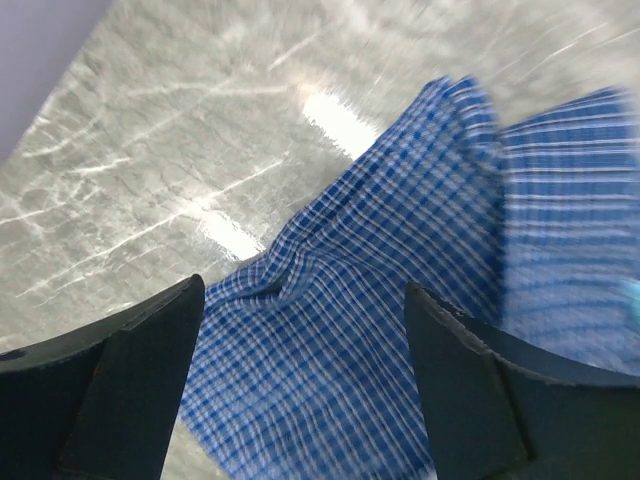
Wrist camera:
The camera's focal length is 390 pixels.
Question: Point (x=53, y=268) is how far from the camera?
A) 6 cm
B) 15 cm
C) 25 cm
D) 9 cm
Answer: C)

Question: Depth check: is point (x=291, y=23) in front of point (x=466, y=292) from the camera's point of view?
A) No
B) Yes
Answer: A)

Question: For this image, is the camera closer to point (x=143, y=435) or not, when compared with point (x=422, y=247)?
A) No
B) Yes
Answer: B)

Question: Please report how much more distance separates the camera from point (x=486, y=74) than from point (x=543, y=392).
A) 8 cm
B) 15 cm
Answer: B)

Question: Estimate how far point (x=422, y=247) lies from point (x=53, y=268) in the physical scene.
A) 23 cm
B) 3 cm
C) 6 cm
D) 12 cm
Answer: A)

